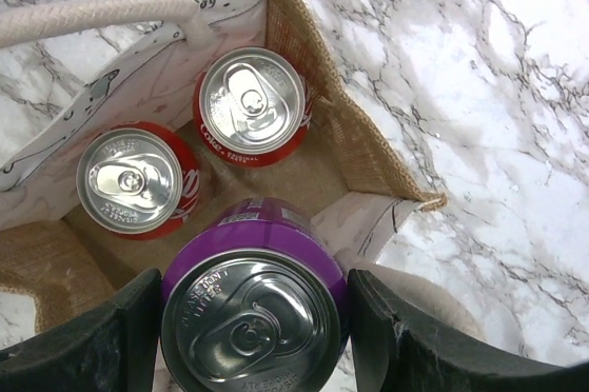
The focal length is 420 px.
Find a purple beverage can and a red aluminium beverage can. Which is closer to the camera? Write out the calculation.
Purple beverage can: pixel (257, 320), depth ≈ 12.3 cm
Red aluminium beverage can: pixel (252, 102), depth ≈ 21.1 cm
Comparison: 12.3 < 21.1
Closer: purple beverage can
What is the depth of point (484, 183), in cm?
34.0
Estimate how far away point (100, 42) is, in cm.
31.4
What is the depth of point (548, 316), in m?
0.354
